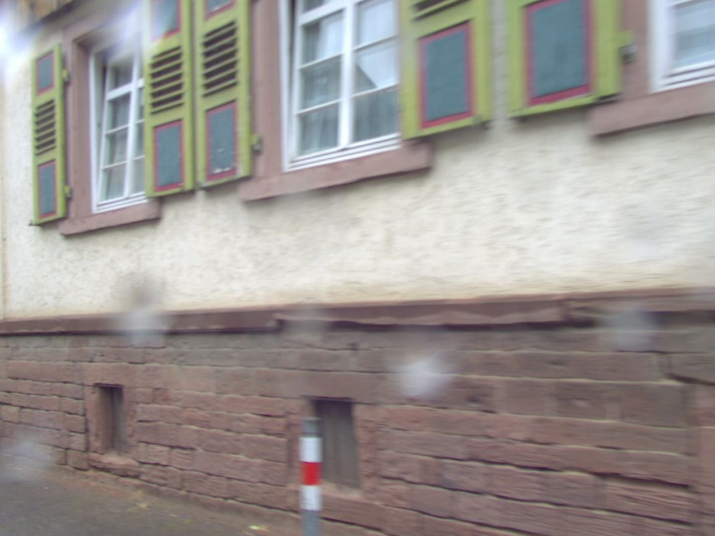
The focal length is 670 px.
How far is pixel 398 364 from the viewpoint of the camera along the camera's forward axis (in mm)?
3644

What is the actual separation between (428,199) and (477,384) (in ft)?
3.27

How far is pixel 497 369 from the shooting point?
129 inches

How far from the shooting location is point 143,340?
4.92 m

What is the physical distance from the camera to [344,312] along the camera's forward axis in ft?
12.6

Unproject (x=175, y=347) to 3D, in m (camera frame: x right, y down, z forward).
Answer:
(-1.32, 0.56, 4.73)

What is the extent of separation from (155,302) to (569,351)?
3053 millimetres

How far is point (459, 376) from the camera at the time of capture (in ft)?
11.2

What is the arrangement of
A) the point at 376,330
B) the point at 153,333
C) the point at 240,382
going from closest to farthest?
the point at 376,330 → the point at 240,382 → the point at 153,333

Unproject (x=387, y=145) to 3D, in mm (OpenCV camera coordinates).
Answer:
(176, -708, 4054)

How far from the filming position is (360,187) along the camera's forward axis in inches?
154

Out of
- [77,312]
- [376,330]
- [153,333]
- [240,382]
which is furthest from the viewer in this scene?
[77,312]

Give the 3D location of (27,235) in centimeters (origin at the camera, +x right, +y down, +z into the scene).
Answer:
(-312, -30, 610)

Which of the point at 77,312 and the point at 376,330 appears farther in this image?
the point at 77,312

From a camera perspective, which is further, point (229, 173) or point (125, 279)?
point (125, 279)

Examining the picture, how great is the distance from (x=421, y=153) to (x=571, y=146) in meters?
0.76

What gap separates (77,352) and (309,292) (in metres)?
2.54

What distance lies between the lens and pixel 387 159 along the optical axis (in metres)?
3.75

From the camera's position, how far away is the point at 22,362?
599 centimetres

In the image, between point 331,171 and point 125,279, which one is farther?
point 125,279

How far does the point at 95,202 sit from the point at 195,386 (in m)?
2.21

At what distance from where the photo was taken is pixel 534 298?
3.27 m

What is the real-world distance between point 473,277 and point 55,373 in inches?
158
